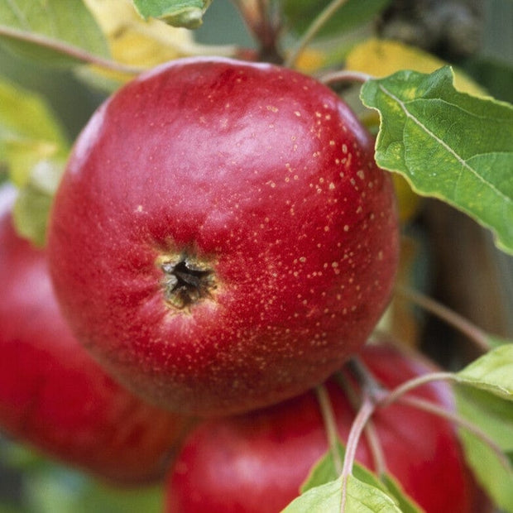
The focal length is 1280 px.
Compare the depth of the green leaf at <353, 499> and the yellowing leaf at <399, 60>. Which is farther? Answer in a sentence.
The yellowing leaf is deeper.

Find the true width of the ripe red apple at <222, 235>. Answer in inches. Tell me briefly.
About 2.8 inches, judging by the image.

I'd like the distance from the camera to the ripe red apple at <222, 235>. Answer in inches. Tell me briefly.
Around 9.7 inches.

